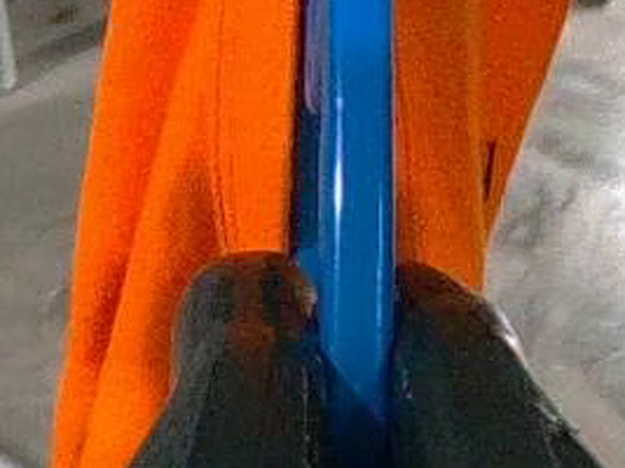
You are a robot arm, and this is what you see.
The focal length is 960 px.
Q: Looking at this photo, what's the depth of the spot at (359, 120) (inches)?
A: ~3.4 inches
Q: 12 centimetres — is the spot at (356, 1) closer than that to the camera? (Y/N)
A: Y
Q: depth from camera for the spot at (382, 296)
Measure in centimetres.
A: ~8.1 centimetres
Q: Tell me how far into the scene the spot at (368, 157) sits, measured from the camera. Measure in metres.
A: ~0.085 metres
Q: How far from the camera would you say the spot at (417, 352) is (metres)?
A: ~0.077 metres
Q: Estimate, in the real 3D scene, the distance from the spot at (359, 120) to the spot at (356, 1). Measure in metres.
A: ~0.012 metres
